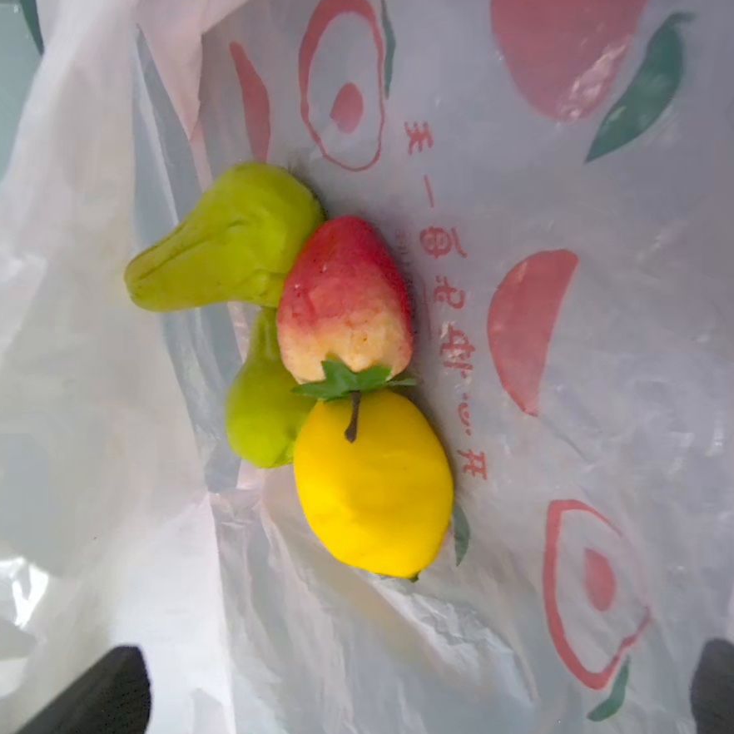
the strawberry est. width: 53 millimetres
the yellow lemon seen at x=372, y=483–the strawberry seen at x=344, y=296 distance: 74 millimetres
